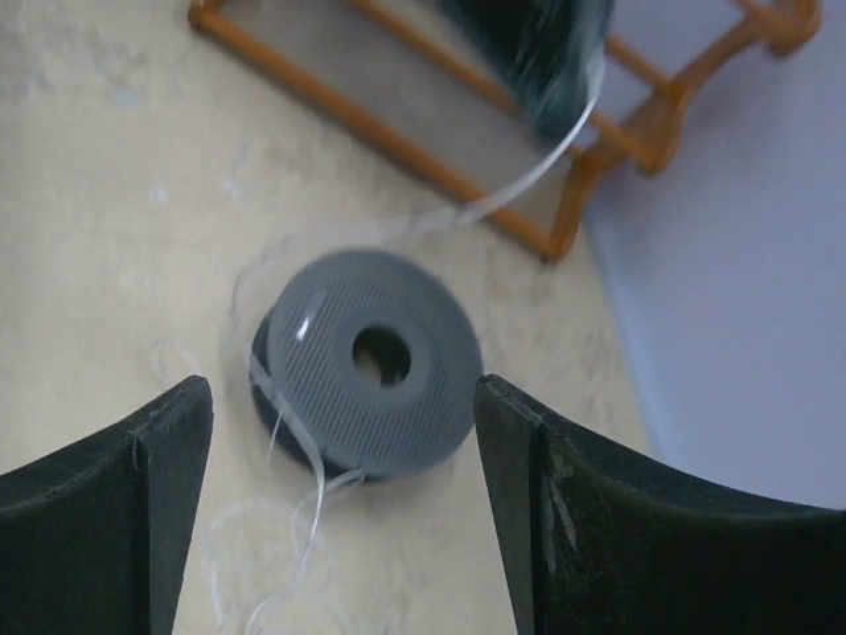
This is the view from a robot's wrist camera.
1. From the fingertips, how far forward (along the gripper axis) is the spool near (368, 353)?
Roughly 22.7 cm.
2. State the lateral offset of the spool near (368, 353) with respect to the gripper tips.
Should be 1.9 cm right.
